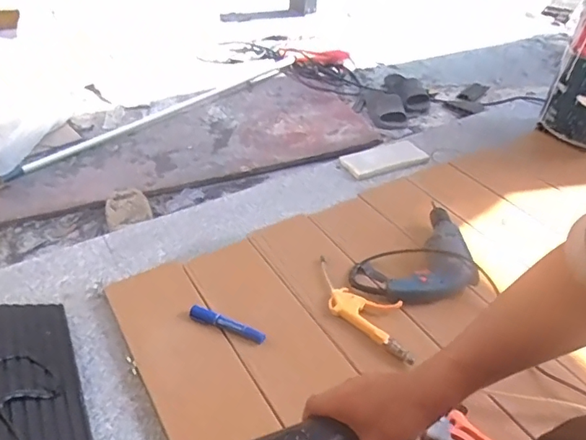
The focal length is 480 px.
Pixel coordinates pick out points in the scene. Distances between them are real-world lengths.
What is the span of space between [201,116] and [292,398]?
106.1 centimetres

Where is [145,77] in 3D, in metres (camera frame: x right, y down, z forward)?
(-0.565, -0.544, 1.829)

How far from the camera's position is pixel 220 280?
91.8 cm

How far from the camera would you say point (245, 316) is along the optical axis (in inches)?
33.57

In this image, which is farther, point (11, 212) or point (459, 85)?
point (459, 85)

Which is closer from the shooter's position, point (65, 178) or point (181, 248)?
point (181, 248)

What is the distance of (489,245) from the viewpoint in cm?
103.2

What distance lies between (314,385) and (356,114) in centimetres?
103.3

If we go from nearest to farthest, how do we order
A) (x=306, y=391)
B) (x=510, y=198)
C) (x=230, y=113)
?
1. (x=306, y=391)
2. (x=510, y=198)
3. (x=230, y=113)

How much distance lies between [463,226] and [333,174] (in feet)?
1.157

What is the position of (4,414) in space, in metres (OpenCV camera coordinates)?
(-0.396, 0.267, 0.657)

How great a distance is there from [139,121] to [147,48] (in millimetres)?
541

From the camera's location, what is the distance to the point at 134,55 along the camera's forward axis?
6.136 ft

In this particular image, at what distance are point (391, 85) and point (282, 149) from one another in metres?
0.620

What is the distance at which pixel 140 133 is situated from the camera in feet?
4.778

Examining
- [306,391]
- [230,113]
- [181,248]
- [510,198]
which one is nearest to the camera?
[306,391]

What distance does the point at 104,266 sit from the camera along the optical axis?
3.171 ft

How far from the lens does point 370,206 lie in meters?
1.095

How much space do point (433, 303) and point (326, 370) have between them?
0.788ft

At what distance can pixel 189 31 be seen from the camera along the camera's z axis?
2.045 meters

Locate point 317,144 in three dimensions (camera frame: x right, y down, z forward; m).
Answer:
(0.073, -0.226, 1.434)

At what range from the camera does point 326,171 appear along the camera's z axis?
1.250 meters

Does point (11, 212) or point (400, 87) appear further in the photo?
point (400, 87)
